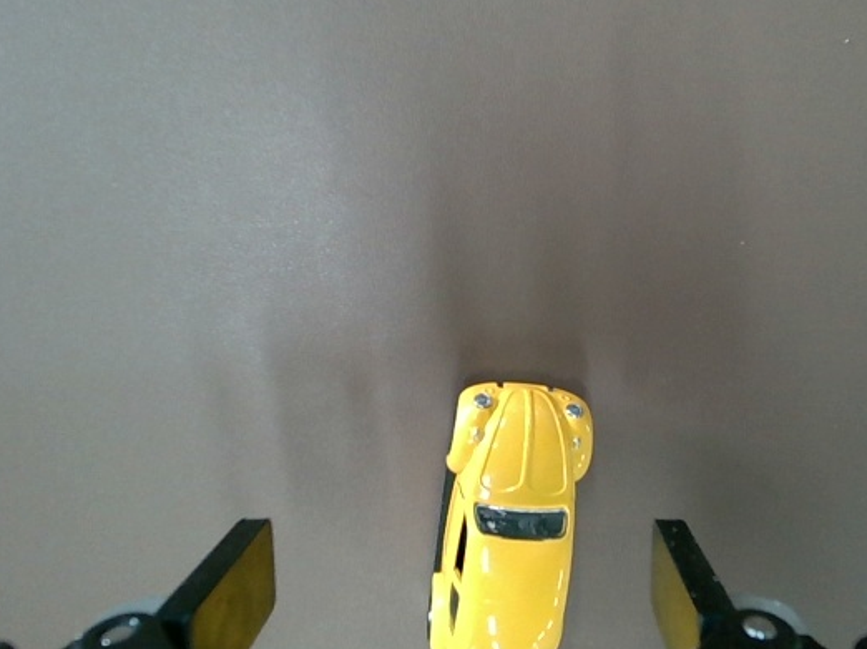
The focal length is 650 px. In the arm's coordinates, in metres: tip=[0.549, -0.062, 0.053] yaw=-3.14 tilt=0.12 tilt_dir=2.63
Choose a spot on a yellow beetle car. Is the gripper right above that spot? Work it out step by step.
Yellow beetle car: pixel (509, 548)
Spot straight below the gripper: (459, 461)
Error right in the picture: about 0.014 m
Error up in the picture: about -0.023 m
Picture right, in the arm's axes = (cos(yaw), sin(yaw)) = (cos(-3.14), sin(-3.14)) = (-1.000, -0.002)
Picture up, in the arm's axes = (-sin(yaw), cos(yaw)) = (0.002, -1.000)
Move = error right * picture right + error up * picture up = 0.014 * (-1.000, -0.002) + (-0.023) * (0.002, -1.000) = (-0.014, 0.023) m
Goal = tip + move = (0.549, -0.062) + (-0.014, 0.023) = (0.535, -0.039) m
Distance to move = sqrt((-0.014)^2 + 0.023^2) = 0.027 m
Lined up (within 0.02 m)? 0.027 >= 0.02, so no
